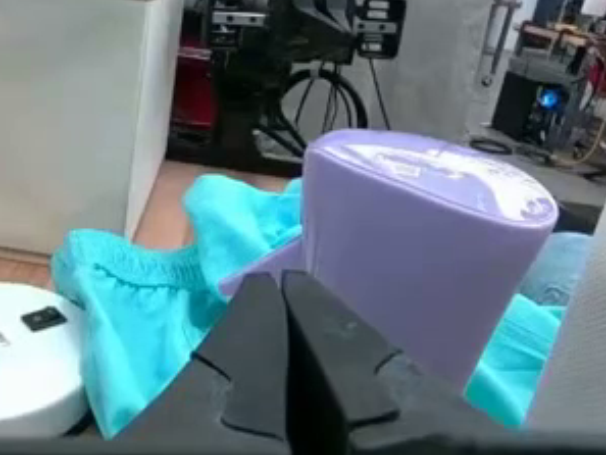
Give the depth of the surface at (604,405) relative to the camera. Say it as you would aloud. Twenty centimetres.
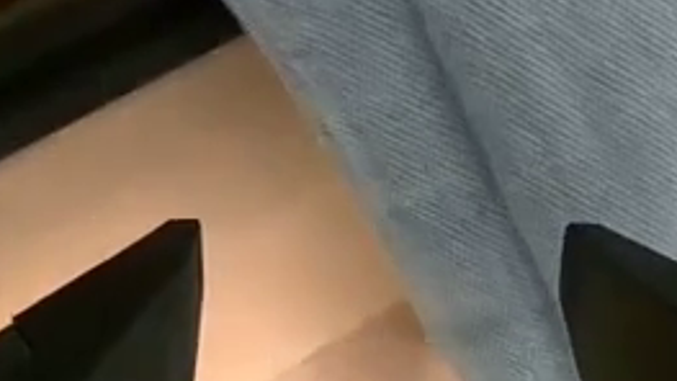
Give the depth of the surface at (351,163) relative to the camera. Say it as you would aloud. Twelve centimetres.
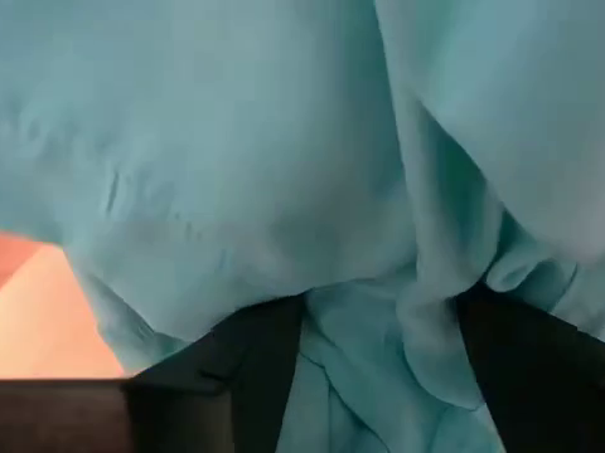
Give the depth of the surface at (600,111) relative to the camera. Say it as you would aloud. Six centimetres.
